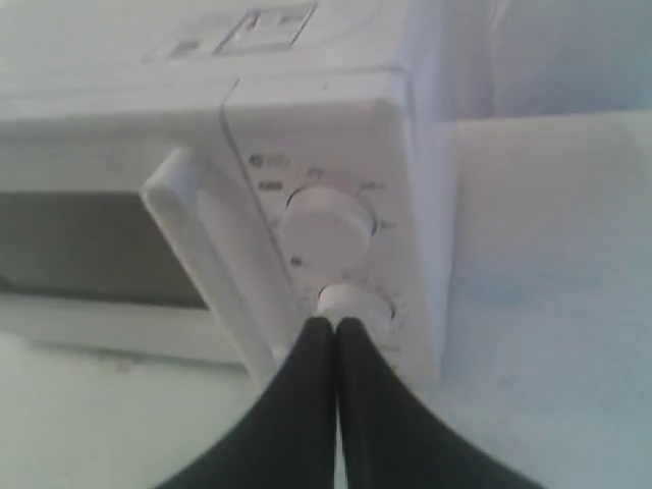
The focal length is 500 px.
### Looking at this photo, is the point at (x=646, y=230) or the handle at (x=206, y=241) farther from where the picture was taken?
The point at (x=646, y=230).

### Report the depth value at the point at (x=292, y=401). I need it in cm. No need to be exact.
~8cm.

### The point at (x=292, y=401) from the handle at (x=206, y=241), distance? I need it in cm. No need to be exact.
~18cm.

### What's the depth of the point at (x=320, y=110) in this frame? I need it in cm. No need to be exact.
~22cm.

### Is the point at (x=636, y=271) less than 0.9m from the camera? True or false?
True.

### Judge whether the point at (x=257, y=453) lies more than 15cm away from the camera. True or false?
False.

